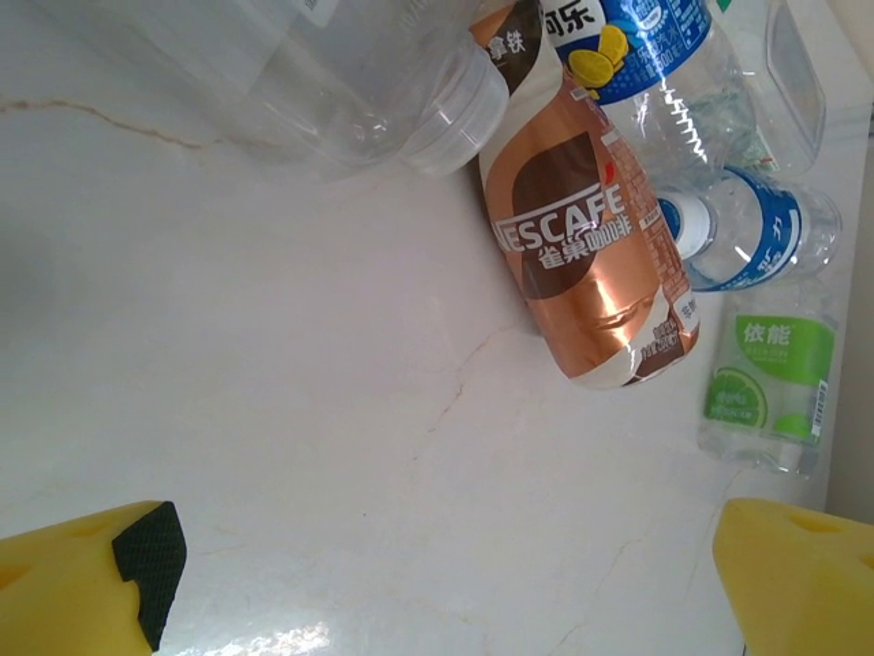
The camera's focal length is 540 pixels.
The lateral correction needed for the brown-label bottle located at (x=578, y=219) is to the right.
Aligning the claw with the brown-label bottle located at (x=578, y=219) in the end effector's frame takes 44 mm right and 28 mm up.
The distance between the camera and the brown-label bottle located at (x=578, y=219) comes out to 176 mm.
